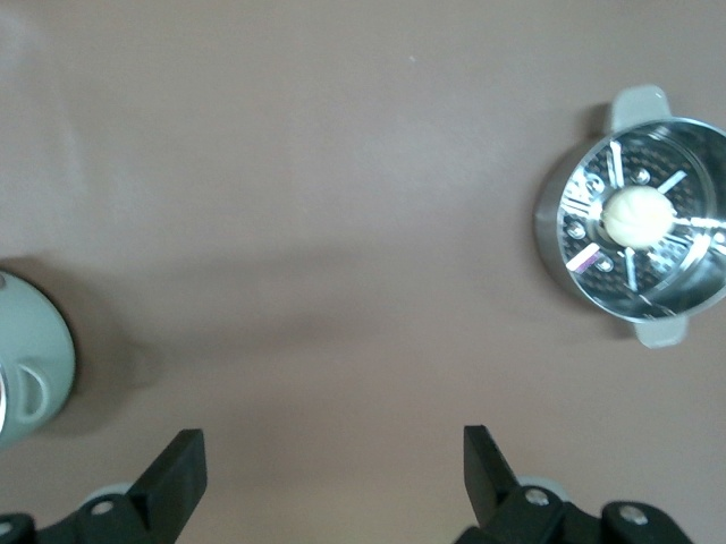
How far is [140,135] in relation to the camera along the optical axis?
57.3cm

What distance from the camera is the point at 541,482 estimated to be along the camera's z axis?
63.9 cm

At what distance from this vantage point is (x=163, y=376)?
626 mm

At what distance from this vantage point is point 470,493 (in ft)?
0.469

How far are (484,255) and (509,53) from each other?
0.840 feet

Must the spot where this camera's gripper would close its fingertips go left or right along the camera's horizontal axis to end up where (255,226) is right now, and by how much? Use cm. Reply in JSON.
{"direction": "left", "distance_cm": 13.7}

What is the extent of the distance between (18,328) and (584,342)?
28.88 inches

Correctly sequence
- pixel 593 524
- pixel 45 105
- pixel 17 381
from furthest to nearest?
pixel 45 105
pixel 17 381
pixel 593 524

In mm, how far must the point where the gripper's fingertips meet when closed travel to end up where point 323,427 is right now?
499

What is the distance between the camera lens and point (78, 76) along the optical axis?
56.3 cm

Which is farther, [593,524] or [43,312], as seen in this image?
[43,312]

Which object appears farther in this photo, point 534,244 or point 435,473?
point 435,473

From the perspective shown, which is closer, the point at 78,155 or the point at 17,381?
the point at 17,381

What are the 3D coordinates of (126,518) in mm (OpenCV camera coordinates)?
(-54, 56, 99)

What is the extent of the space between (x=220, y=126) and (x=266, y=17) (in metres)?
0.146

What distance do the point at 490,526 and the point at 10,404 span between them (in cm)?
58.8

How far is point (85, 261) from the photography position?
1.975 feet

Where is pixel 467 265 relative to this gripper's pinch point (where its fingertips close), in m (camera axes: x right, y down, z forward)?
(0.148, -0.071, 0.426)

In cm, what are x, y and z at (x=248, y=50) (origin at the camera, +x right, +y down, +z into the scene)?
(-14.8, -28.4, 55.3)

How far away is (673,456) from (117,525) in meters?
0.761

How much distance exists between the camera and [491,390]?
0.618 metres

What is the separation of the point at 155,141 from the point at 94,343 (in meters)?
0.300

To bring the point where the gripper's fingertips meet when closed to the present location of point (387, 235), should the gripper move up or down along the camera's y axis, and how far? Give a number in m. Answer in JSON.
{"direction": "up", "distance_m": 0.111}

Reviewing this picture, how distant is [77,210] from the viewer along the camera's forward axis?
1.938 feet

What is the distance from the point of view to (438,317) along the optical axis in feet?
1.978

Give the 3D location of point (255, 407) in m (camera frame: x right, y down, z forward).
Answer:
(-0.158, 0.193, 0.631)

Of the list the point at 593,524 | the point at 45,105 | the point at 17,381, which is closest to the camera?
the point at 593,524
